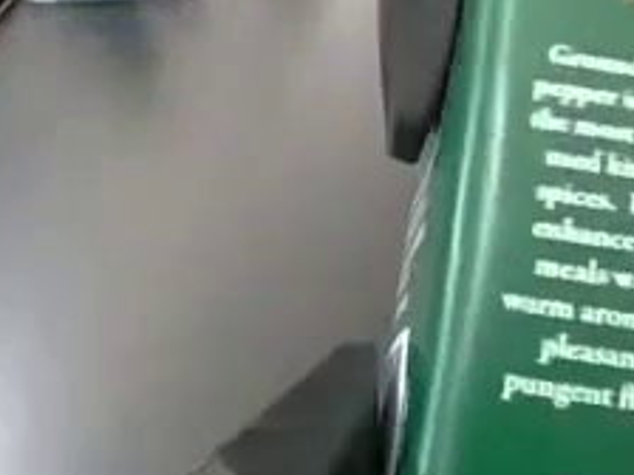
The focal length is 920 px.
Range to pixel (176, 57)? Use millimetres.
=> 533
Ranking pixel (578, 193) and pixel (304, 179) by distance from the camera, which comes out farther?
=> pixel (304, 179)
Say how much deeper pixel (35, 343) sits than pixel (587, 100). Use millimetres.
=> 340
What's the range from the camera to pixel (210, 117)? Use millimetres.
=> 486
